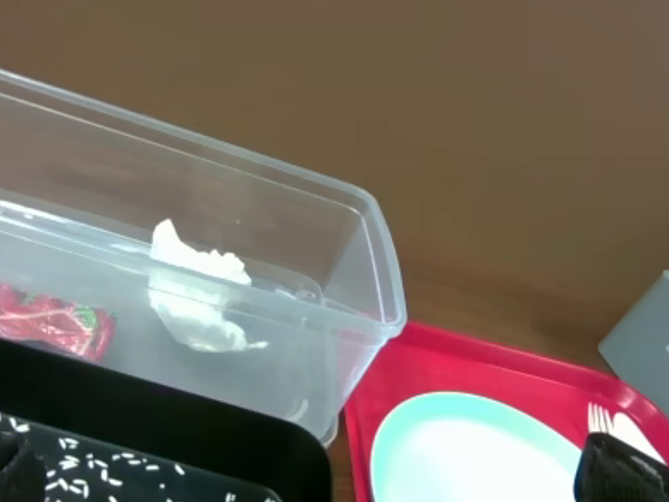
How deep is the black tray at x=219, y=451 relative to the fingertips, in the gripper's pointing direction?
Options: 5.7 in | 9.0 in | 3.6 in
5.7 in
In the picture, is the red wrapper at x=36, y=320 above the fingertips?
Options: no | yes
yes
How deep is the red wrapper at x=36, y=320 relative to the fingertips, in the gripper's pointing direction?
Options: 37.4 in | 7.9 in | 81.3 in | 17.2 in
7.9 in
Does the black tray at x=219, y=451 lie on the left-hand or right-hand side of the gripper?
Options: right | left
left
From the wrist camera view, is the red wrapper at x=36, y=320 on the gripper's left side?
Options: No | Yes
Yes
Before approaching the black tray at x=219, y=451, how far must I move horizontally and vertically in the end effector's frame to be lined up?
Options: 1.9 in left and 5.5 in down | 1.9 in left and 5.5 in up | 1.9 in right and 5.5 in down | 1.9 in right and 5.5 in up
1.9 in left and 5.5 in down
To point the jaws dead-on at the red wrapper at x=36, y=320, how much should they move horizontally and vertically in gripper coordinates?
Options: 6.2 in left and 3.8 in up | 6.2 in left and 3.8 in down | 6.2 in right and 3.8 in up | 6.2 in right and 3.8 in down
6.2 in left and 3.8 in down
